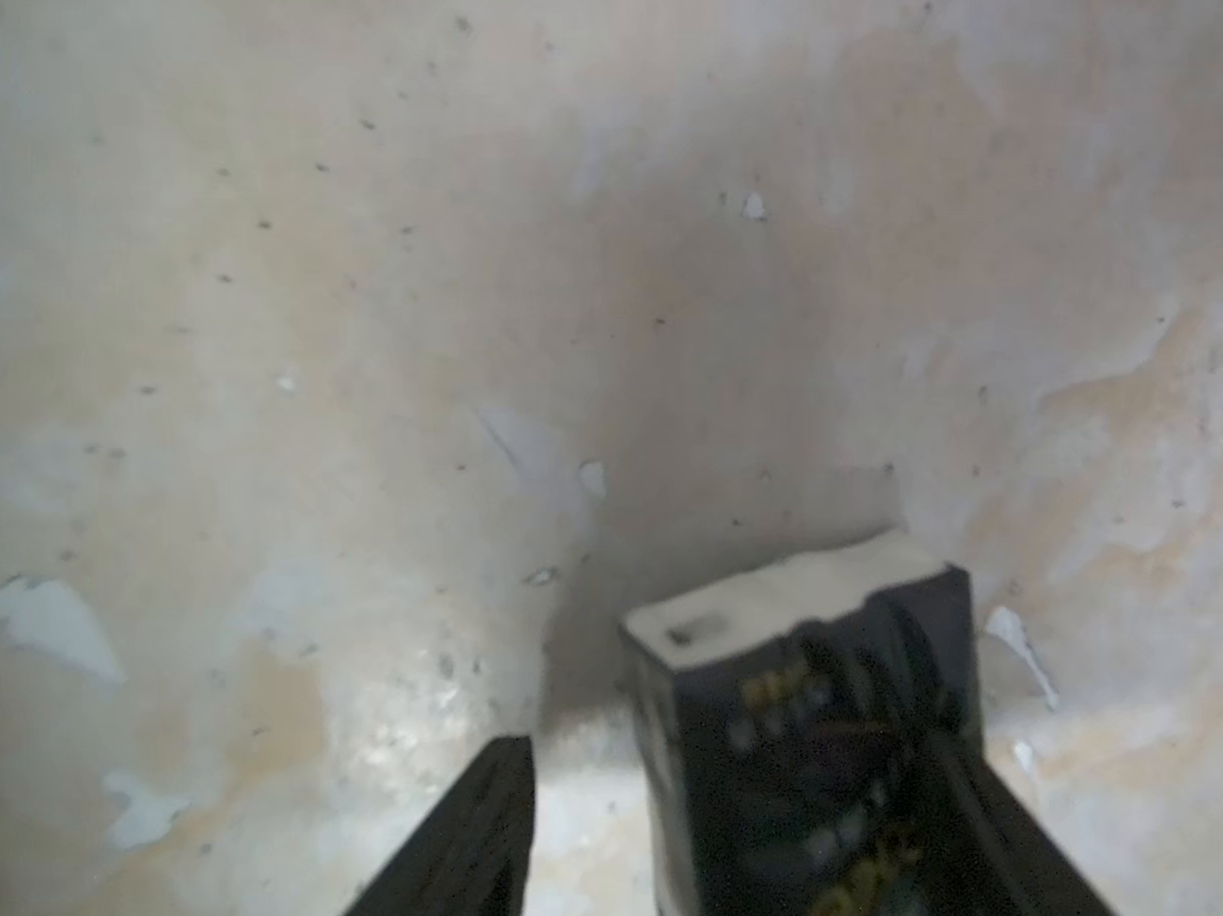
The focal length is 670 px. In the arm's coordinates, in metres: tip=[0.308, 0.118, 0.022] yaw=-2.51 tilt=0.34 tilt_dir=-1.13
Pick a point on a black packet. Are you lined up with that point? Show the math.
Black packet: pixel (797, 669)
Where the gripper would land: (700, 778)
Offset right in the picture ≈ 0.010 m
Offset up in the picture ≈ 0.021 m
Picture right, in the arm's axes = (cos(yaw), sin(yaw)) = (cos(-2.51), sin(-2.51)) = (-0.807, -0.590)
Picture up, in the arm's axes = (-sin(yaw), cos(yaw)) = (0.590, -0.807)
Move = offset right · picture right + offset up · picture up = 0.010 · (-0.807, -0.590) + 0.021 · (0.590, -0.807) = (0.004, -0.023) m
Target = tip + move = (0.308, 0.118) + (0.004, -0.023) = (0.312, 0.095) m
Distance to move = √(0.004² + (-0.023)²) = 0.023 m
Lined up (within 0.02 m)? 0.023 ≥ 0.02, so no
